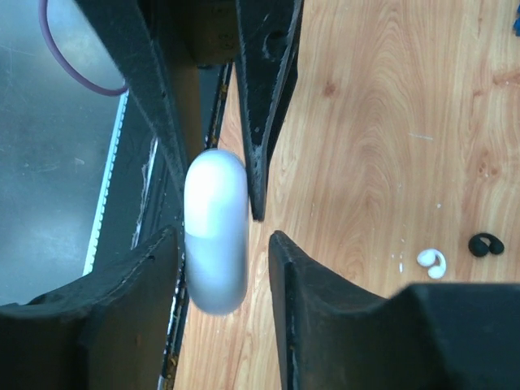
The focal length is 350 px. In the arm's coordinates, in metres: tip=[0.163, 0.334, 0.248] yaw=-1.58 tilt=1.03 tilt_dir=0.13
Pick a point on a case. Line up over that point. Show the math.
Case: at (216, 227)
Spot straight below the gripper: (282, 238)
Gap right in the image ≈ 0.003 m
Gap up in the image ≈ 0.002 m
Image right, in the arm's axes = (cos(yaw), sin(yaw)) = (cos(-1.58), sin(-1.58)) = (-0.009, -1.000)
Image up, in the arm's axes = (-sin(yaw), cos(yaw)) = (1.000, -0.009)
Move = gap right × image right + gap up × image up = 0.003 × (-0.009, -1.000) + 0.002 × (1.000, -0.009) = (0.002, -0.003) m
New position = tip + move = (0.163, 0.334) + (0.002, -0.003) = (0.165, 0.331) m
Distance to move = √(0.002² + (-0.003)²) = 0.004 m
Lined up before the move (within 0.02 m)? 0.004 < 0.02, so yes
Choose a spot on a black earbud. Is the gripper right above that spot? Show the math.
Black earbud: at (486, 244)
Spot straight below the gripper: (282, 238)
Gap right in the image ≈ 0.186 m
Gap up in the image ≈ -0.006 m
Image right, in the arm's axes = (cos(yaw), sin(yaw)) = (cos(-1.58), sin(-1.58)) = (-0.009, -1.000)
Image up, in the arm's axes = (-sin(yaw), cos(yaw)) = (1.000, -0.009)
Move = gap right × image right + gap up × image up = 0.186 × (-0.009, -1.000) + (-0.006) × (1.000, -0.009) = (-0.008, -0.186) m
New position = tip + move = (0.163, 0.334) + (-0.008, -0.186) = (0.155, 0.148) m
Distance to move = √((-0.008)² + (-0.186)²) = 0.186 m
Lined up (within 0.02 m)? 0.186 ≥ 0.02, so no
